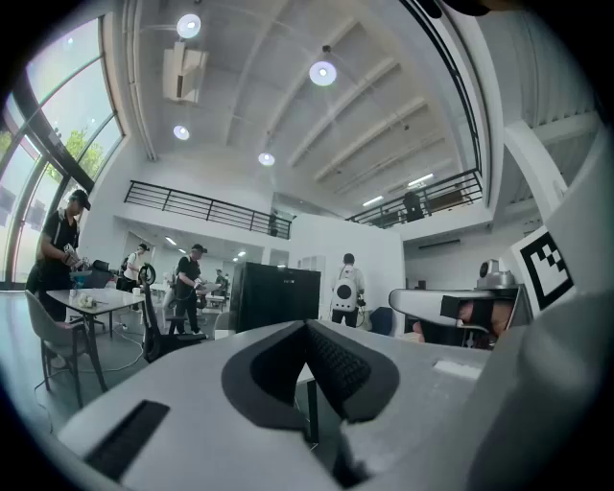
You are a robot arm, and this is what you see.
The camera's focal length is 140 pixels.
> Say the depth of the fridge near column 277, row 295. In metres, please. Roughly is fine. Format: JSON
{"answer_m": 0.65}
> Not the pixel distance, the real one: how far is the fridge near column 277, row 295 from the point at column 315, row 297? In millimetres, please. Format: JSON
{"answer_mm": 211}
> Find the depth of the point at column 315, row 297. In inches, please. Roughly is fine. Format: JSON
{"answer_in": 30}
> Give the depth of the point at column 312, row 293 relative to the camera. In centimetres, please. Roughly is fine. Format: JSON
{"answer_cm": 74}
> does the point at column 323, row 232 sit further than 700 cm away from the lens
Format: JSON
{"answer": false}
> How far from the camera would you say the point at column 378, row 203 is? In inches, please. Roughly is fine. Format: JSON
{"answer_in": 269}
